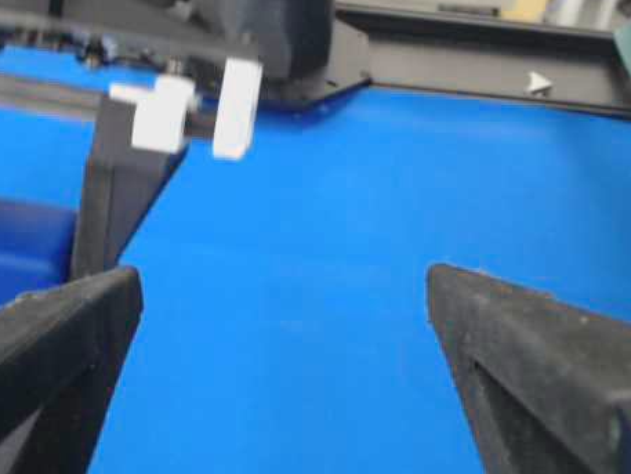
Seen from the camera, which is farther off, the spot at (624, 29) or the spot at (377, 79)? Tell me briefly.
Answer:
My answer is the spot at (624, 29).
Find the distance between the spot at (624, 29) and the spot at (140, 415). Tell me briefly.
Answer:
Straight line: 68 cm.
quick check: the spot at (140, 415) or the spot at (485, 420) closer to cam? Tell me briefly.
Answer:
The nearer one is the spot at (485, 420).
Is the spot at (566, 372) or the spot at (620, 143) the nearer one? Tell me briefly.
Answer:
The nearer one is the spot at (566, 372).
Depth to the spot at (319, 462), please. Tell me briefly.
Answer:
The spot at (319, 462) sits about 47 cm away.
